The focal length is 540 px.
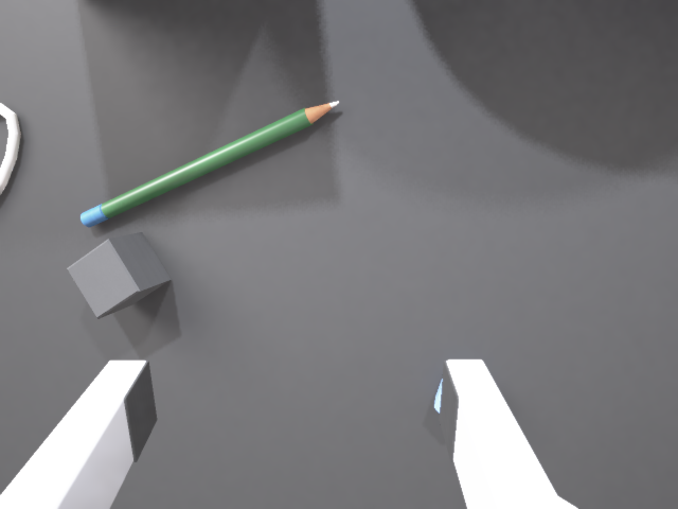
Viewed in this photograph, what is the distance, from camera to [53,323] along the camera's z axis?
26.0 cm

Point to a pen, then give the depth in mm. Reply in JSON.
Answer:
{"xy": [206, 163], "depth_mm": 221}

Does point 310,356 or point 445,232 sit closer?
point 445,232

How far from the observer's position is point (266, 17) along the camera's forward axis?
212 mm

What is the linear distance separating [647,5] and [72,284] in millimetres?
261

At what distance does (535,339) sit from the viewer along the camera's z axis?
0.682 feet

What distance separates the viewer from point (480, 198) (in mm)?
204

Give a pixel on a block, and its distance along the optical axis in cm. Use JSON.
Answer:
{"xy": [118, 274], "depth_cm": 21.8}

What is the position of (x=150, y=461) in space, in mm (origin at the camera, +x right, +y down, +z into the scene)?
(-91, 100, 260)

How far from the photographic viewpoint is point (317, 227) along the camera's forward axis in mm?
221

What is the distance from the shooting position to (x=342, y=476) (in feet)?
0.78

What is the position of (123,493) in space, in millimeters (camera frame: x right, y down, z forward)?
(-107, 119, 266)

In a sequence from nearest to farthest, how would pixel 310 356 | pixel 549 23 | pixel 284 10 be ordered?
pixel 549 23
pixel 284 10
pixel 310 356

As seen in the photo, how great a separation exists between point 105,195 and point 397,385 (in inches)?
6.08

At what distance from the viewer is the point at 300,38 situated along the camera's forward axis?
0.691ft

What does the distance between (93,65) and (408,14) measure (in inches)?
5.39

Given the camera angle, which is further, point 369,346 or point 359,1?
point 369,346

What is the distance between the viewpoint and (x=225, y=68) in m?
0.22

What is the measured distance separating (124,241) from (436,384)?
143 millimetres
